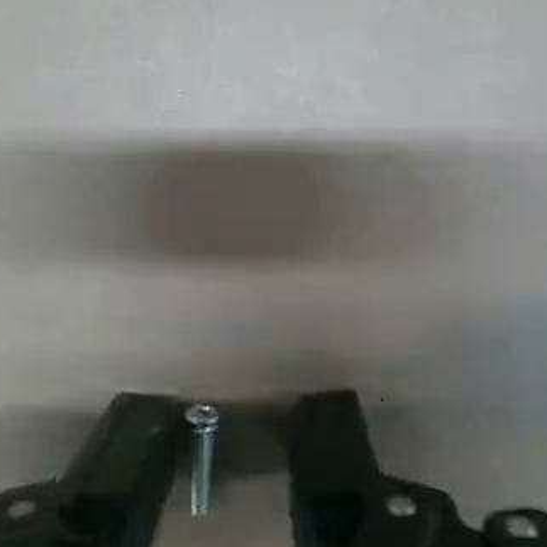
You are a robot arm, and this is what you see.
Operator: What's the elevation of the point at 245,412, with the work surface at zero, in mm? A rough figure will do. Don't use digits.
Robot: zero millimetres
